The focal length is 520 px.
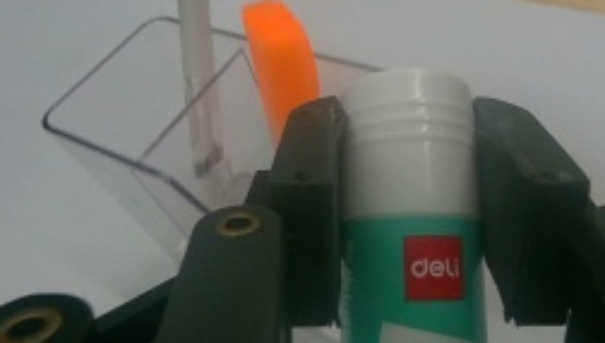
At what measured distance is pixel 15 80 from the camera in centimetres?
39.2

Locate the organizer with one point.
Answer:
(118, 140)

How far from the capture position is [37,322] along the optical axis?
6.3cm

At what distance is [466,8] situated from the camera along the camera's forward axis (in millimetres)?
325

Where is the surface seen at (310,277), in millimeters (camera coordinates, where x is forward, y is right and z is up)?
(78, 1, -15)

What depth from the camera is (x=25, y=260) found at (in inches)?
11.24

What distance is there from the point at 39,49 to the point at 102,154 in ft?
0.950

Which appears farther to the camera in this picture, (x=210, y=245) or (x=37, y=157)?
(x=37, y=157)

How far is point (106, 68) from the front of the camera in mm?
198

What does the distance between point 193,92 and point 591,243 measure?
0.157 metres

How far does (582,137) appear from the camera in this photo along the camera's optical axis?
0.245m

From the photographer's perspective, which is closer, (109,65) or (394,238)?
(394,238)

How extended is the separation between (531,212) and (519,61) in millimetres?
245

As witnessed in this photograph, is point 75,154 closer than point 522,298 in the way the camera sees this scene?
No

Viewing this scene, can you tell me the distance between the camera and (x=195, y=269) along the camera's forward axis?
66 mm

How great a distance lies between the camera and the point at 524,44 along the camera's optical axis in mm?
293

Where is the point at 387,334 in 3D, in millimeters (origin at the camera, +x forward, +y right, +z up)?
(83, 14, -26)

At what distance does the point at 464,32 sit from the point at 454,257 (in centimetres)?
26.0

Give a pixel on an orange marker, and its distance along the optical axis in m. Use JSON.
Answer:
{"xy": [284, 63], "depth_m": 0.155}

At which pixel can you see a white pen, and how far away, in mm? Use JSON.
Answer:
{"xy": [198, 51], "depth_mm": 191}
